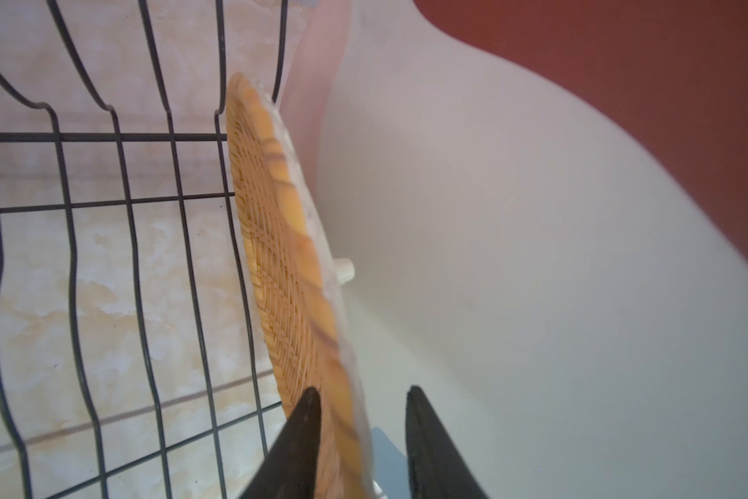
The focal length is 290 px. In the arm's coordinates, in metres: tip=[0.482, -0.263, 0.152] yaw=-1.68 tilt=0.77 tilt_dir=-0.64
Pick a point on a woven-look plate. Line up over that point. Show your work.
Woven-look plate: at (298, 258)
Spot straight below the gripper: (293, 357)
Offset right in the picture: about -0.024 m
Offset up in the picture: about 0.043 m
Picture right, in the arm's axes = (cos(yaw), sin(yaw)) = (cos(-1.68), sin(-1.68)) = (-0.109, -0.994)
Picture up, in the arm's axes = (-sin(yaw), cos(yaw)) = (0.994, -0.109)
Move = offset right * picture right + offset up * picture up = -0.024 * (-0.109, -0.994) + 0.043 * (0.994, -0.109) = (0.045, 0.019) m
New position = tip + move = (0.482, -0.263) + (0.045, 0.019) = (0.527, -0.244) m
Distance to move = sqrt(0.045^2 + 0.019^2) = 0.049 m
Lined up before moving (within 0.02 m)? 0.049 >= 0.02, so no
